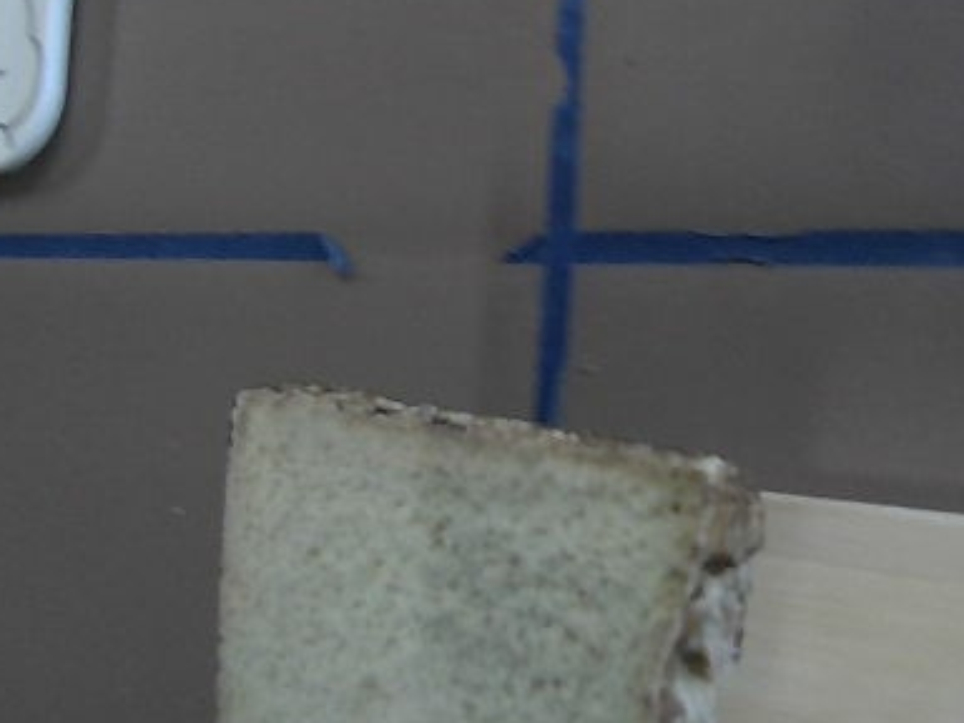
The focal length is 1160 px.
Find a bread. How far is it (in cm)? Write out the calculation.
Pixel: (485, 613)
Endpoints: (222, 637), (734, 654)
Size in pixels = sqrt((734 - 222)**2 + (654 - 637)**2) = 512 px
Actual size ~ 8.1 cm
Distance = focal length * actual size / size in pixels = 1160 * 8.1 / 512 = 18.4 cm
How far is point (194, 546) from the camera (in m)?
0.413
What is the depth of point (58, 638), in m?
0.436
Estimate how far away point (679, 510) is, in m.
0.158
